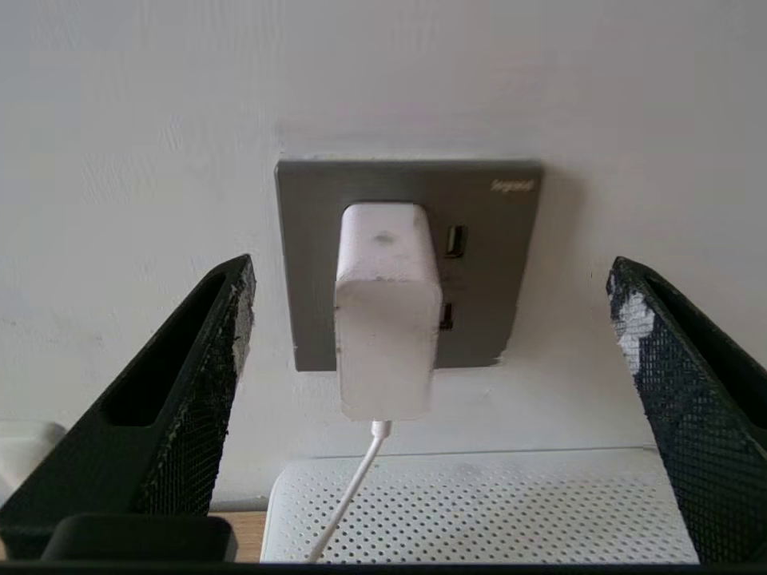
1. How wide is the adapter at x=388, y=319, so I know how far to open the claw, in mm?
28
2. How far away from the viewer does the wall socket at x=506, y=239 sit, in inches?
7.0
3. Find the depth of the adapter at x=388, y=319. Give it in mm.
139
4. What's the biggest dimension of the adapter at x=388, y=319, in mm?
67
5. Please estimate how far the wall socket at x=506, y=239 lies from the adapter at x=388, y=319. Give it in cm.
6.2
